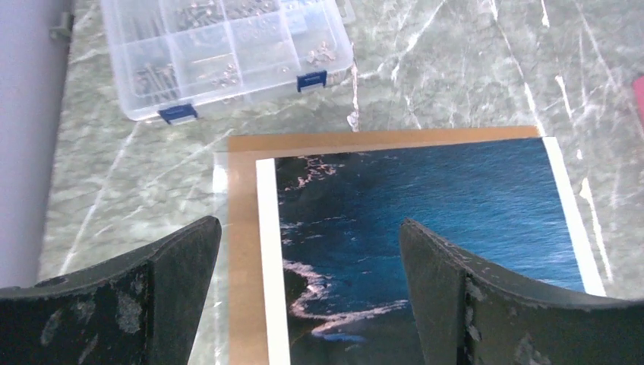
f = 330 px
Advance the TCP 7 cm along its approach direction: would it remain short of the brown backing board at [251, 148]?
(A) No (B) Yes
B
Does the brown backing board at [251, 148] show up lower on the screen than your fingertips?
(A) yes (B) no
B
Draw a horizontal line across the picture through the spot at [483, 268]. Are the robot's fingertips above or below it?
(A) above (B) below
A
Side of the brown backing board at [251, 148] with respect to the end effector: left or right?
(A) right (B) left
B
